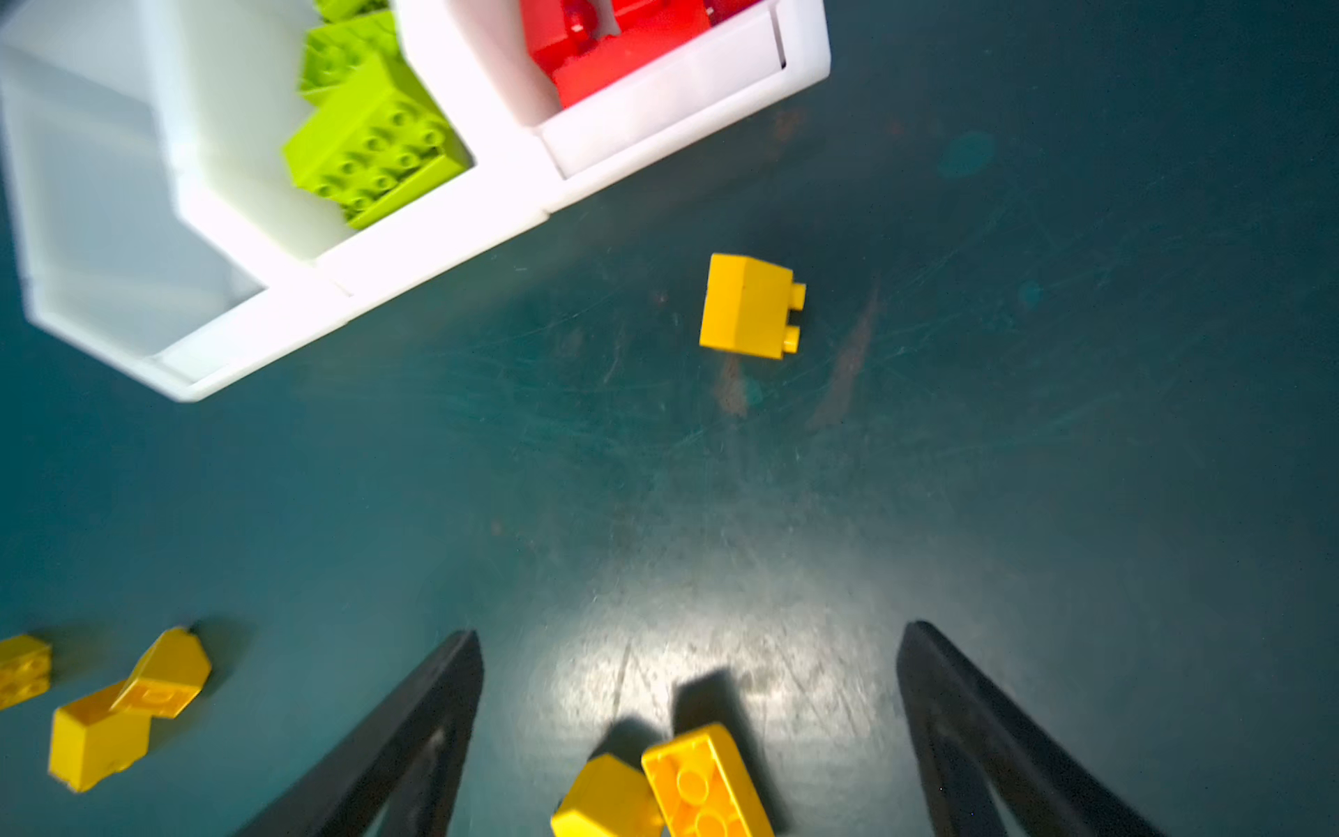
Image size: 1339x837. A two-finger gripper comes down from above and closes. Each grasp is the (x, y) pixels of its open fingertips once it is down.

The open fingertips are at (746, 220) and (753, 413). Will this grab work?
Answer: Yes

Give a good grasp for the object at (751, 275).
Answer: [[691, 308], [829, 326]]

